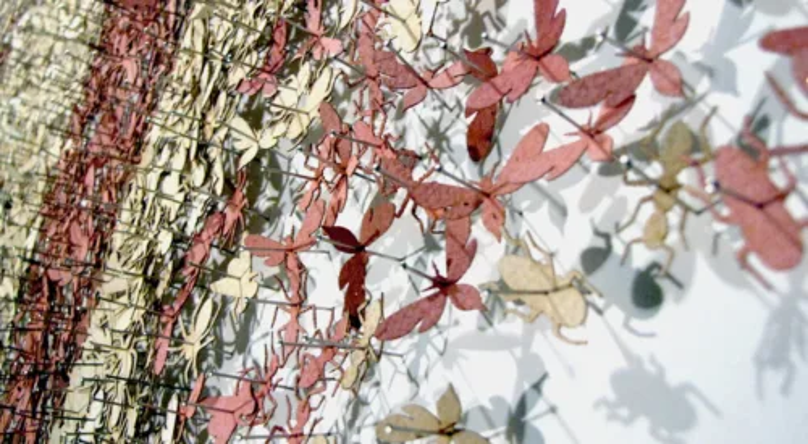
> What is the depth value of the paper insect cutout @ 666,188?
A. 0.229 metres
B. 0.368 metres
B
> What depth would a depth sensor at the camera report for point 713,262?
A. 0.355 metres
B. 0.237 metres
A
> camera to point 697,330 distance pls
A. 0.356 metres
B. 0.601 metres
C. 0.210 metres
A
> Who's farther from the camera here, point 430,96 or point 527,246?
A. point 527,246
B. point 430,96
B
